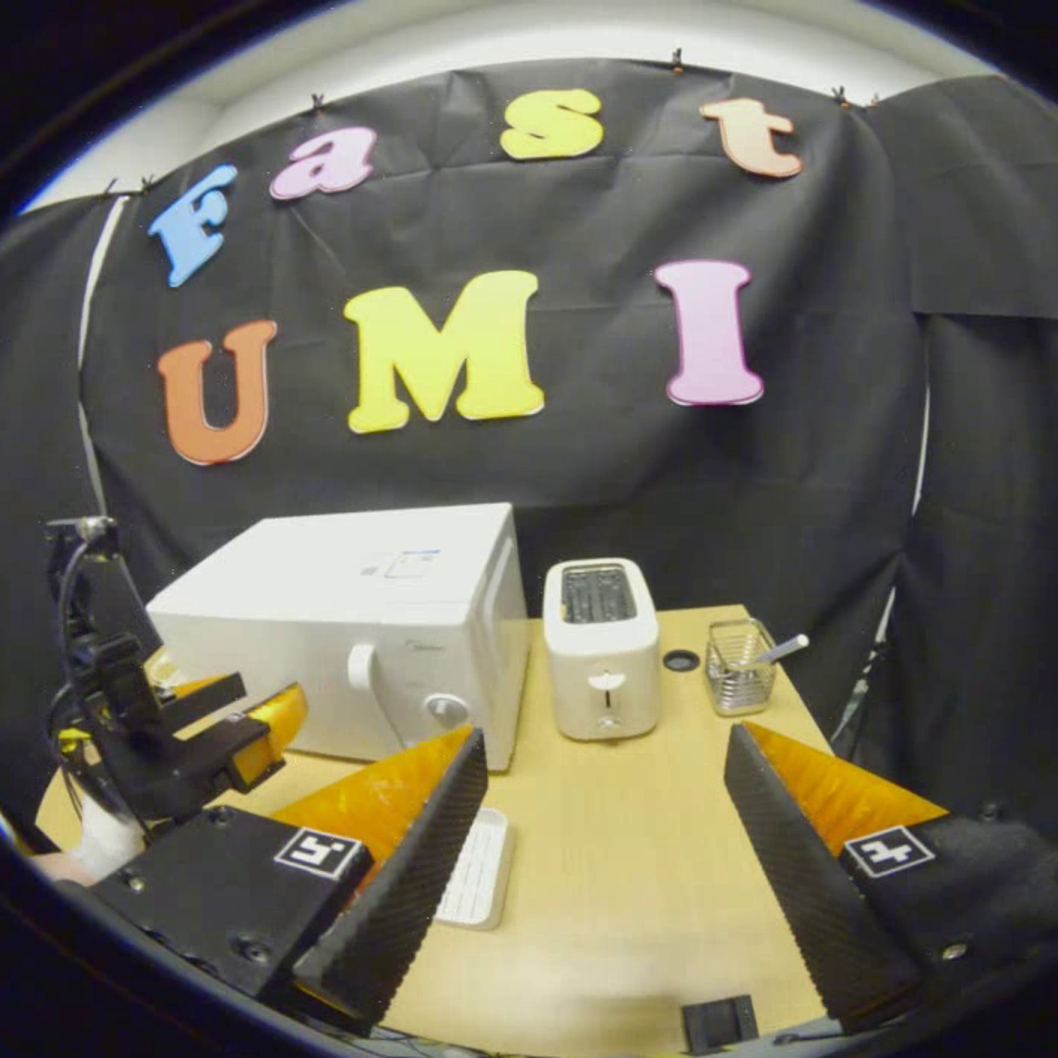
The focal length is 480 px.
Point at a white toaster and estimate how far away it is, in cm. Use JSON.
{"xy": [601, 614], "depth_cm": 55.3}
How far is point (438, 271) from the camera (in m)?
0.687
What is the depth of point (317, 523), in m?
0.643
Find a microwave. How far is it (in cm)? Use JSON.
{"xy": [362, 602], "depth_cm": 40.4}
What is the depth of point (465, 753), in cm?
12.7
